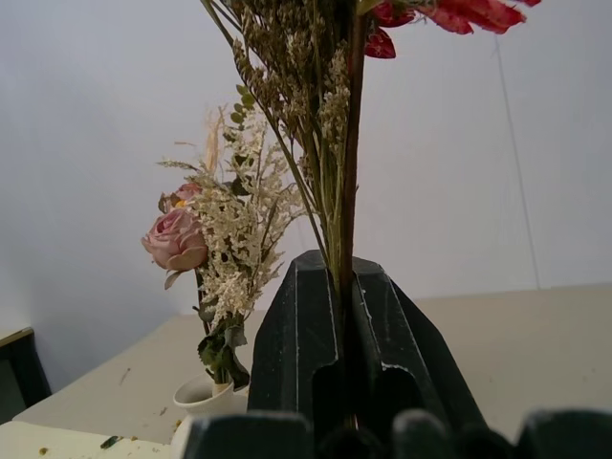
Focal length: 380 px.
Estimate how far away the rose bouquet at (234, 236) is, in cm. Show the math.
Physical span ~ 8.2 cm
Edge pixels: (161, 213), (277, 250)
Span in pixels = sqrt((277 - 161)**2 + (250 - 213)**2) = 122 px
Depth = focal length * physical span / span in pixels = 380 * 8.2 / 122 = 25.5 cm
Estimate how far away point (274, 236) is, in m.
0.270
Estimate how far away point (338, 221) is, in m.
0.077
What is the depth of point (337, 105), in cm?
7.6
